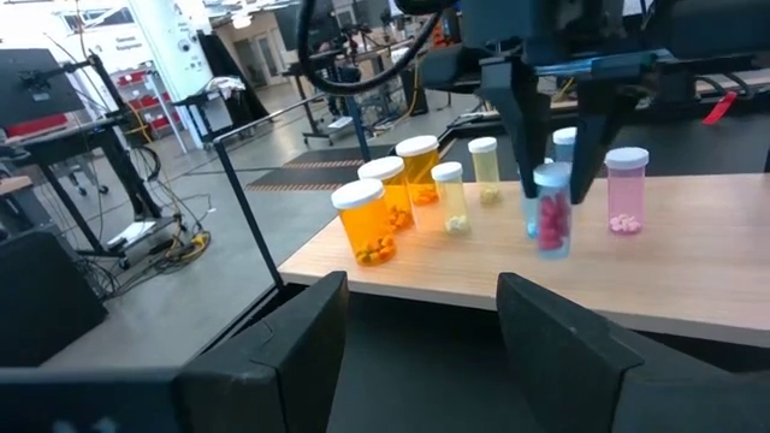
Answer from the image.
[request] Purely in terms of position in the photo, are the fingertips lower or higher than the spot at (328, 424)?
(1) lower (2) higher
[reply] (2)
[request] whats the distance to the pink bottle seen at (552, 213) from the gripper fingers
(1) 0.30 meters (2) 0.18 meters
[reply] (2)
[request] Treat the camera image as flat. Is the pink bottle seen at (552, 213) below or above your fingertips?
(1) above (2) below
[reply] (1)
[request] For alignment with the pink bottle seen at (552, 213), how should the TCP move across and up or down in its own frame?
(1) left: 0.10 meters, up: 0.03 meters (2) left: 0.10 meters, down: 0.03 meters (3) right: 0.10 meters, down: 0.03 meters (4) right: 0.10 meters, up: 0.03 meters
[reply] (3)
